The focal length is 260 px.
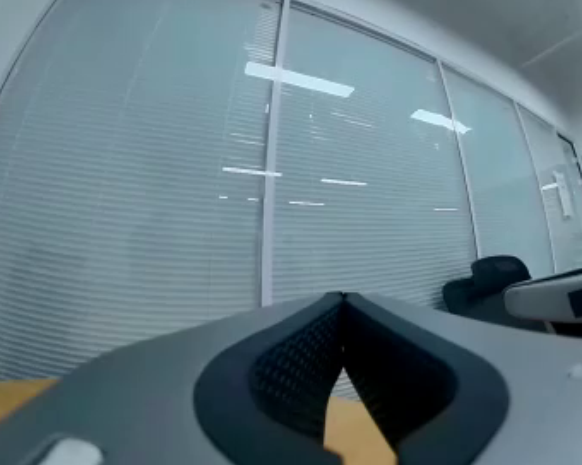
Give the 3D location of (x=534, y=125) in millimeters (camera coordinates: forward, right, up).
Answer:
(1612, 2262, 902)

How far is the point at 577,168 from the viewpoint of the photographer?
1.98 meters

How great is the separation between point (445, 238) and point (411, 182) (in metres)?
0.31

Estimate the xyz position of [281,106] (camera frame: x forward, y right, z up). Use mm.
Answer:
(899, -47, 468)

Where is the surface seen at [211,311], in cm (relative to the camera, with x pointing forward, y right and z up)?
(78.3, -23.7, -23.9)

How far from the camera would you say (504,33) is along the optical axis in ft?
5.36

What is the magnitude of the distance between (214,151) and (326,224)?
17.83 inches

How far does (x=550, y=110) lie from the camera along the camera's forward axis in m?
1.88

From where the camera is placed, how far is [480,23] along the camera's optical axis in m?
1.57

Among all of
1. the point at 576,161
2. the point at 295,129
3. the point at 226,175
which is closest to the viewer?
the point at 226,175

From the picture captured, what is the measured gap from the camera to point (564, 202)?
5.334 ft

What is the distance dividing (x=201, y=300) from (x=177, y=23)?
40.52 inches

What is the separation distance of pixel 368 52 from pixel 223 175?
973 millimetres

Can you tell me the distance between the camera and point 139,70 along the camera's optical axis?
75.9 centimetres

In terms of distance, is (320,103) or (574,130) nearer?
(320,103)

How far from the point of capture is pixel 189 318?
76.3cm

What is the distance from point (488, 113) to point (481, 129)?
0.756 feet

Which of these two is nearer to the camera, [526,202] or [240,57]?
[240,57]

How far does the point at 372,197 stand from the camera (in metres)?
0.97

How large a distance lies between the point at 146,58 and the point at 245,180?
1.940 ft

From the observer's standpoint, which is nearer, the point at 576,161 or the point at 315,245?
the point at 315,245

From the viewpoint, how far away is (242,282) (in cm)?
81.8

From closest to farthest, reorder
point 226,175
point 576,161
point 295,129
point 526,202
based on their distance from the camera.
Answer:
point 226,175 → point 295,129 → point 526,202 → point 576,161
